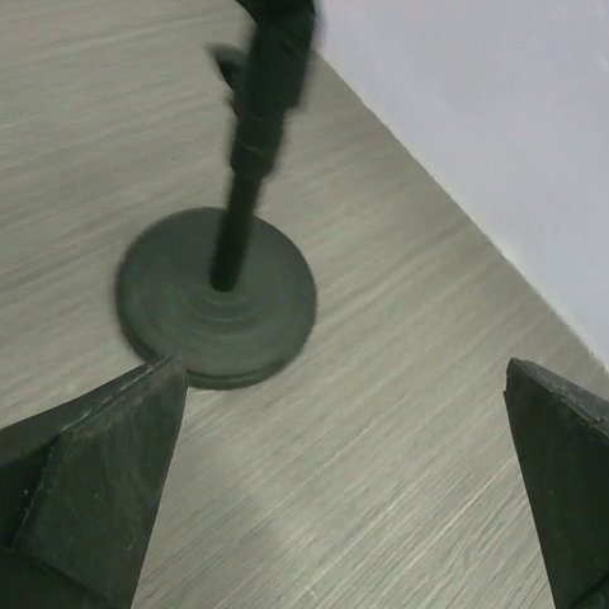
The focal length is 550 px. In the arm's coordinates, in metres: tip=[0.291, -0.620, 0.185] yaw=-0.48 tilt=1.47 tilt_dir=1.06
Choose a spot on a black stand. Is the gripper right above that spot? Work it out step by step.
Black stand: at (213, 284)
Spot straight below the gripper: (250, 508)
Error right in the picture ≈ -0.036 m
Error up in the picture ≈ 0.110 m
Picture right, in the arm's axes = (cos(yaw), sin(yaw)) = (cos(-0.48), sin(-0.48)) = (0.887, -0.462)
Picture up, in the arm's axes = (-sin(yaw), cos(yaw)) = (0.462, 0.887)
Move = error right · picture right + error up · picture up = -0.036 · (0.887, -0.462) + 0.110 · (0.462, 0.887) = (0.019, 0.114) m
Goal = tip + move = (0.291, -0.620) + (0.019, 0.114) = (0.310, -0.506) m
Distance to move = √(0.019² + 0.114²) = 0.116 m
Lined up (within 0.02 m)? 0.116 ≥ 0.02, so no
